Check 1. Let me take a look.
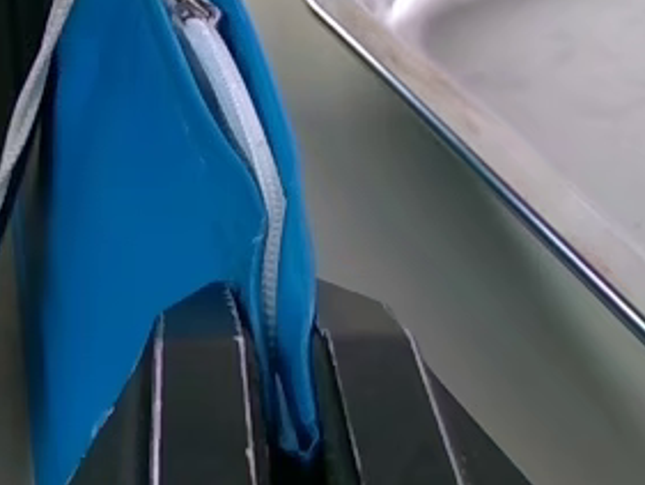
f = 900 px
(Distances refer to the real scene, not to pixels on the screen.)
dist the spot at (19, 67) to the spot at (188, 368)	11 centimeters
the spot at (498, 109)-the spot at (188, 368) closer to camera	the spot at (188, 368)
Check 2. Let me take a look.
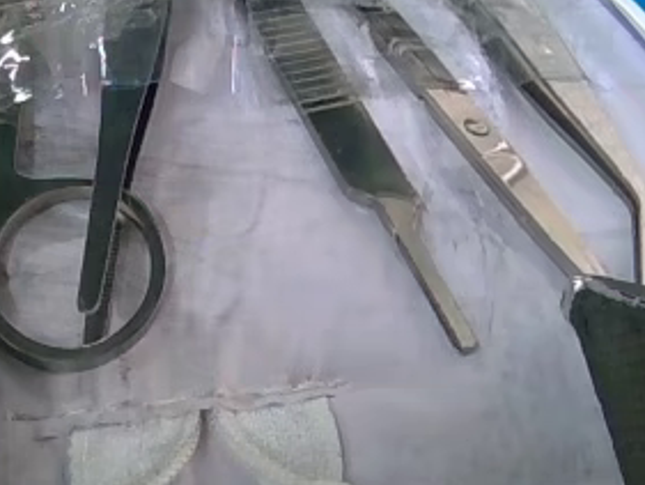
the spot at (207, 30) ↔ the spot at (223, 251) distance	4 centimeters
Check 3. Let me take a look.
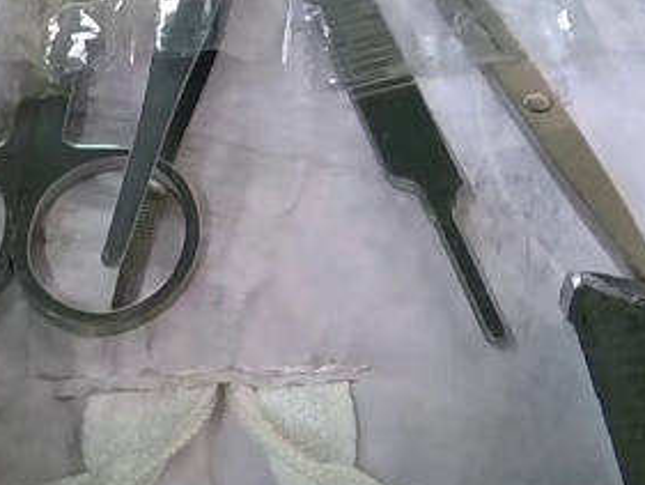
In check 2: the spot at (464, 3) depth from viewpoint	15 centimeters
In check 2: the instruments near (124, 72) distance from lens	12 centimeters
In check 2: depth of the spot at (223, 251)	11 centimeters
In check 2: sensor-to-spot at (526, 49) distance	14 centimeters
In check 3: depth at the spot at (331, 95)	13 centimeters
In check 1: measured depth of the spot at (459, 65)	23 centimeters
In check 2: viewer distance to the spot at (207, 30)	13 centimeters
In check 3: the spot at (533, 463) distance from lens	10 centimeters
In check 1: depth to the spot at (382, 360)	8 centimeters
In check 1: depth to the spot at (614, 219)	19 centimeters
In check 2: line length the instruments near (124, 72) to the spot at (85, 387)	5 centimeters
